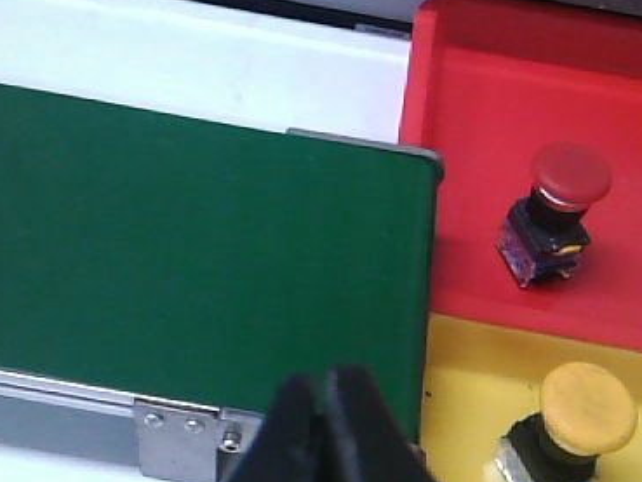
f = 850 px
Quick one, camera's view: which side of the red button at 569,171 is closer to the gripper, left or right?
Options: left | right
=> left
If you index the photo as a matrix with rows counted from the top, does the yellow button at 588,408 sit in an earlier row than the red button at 569,171?
Options: yes | no
=> no
